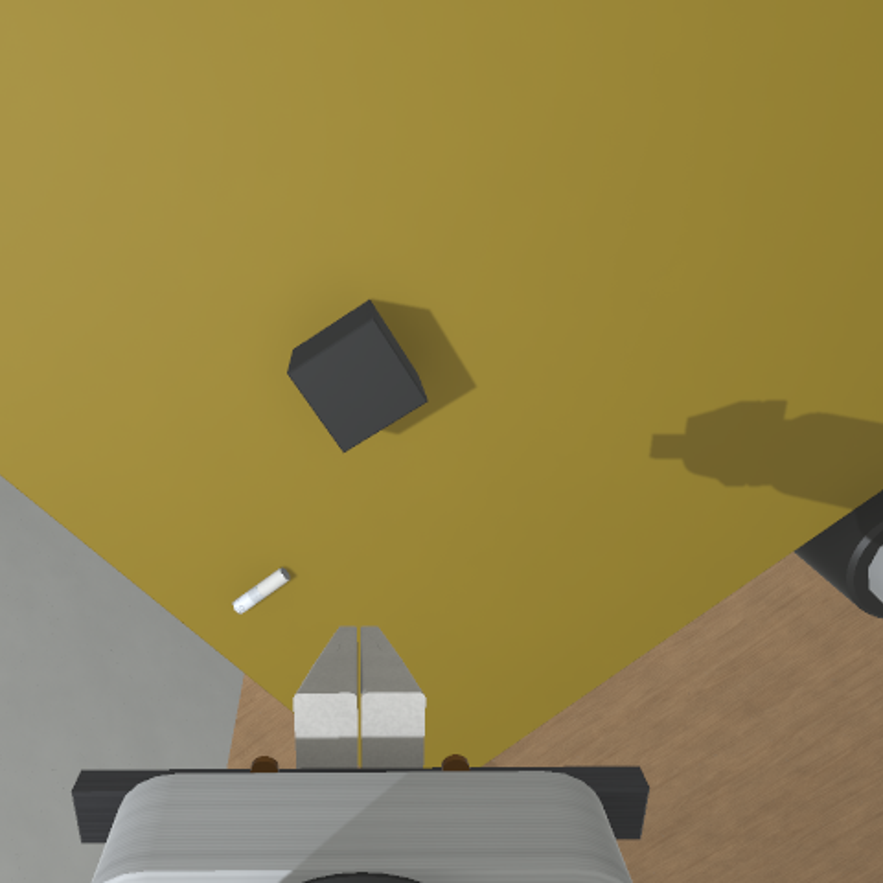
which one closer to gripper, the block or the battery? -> the block
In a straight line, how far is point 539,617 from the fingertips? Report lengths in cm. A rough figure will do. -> 37cm
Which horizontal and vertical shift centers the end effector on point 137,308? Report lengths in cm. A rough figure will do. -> left: 13cm, then up: 3cm
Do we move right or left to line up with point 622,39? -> right
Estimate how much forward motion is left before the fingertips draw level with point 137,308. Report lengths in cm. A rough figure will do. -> 29cm
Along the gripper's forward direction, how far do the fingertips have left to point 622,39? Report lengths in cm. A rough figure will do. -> 29cm
